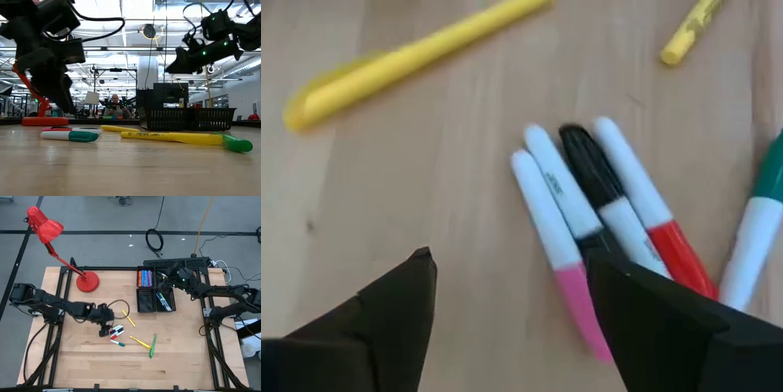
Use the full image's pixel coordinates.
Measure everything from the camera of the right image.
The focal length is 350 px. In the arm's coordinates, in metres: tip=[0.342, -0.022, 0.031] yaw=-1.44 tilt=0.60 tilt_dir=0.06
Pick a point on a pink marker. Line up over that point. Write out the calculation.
Pink marker: pixel (561, 253)
Spot straight below the gripper: (496, 268)
Offset right in the picture ≈ 0.025 m
Offset up in the picture ≈ 0.006 m
Picture right, in the arm's axes = (cos(yaw), sin(yaw)) = (cos(-1.44), sin(-1.44)) = (0.130, -0.991)
Picture up, in the arm's axes = (-sin(yaw), cos(yaw)) = (0.991, 0.130)
Move = offset right × picture right + offset up × picture up = 0.025 × (0.130, -0.991) + 0.006 × (0.991, 0.130) = (0.009, -0.024) m
Target = tip + move = (0.342, -0.022) + (0.009, -0.024) = (0.351, -0.046) m
Distance to move = √(0.009² + (-0.024)²) = 0.026 m
Lined up before moving (within 0.02 m)? 0.026 ≥ 0.02, so no
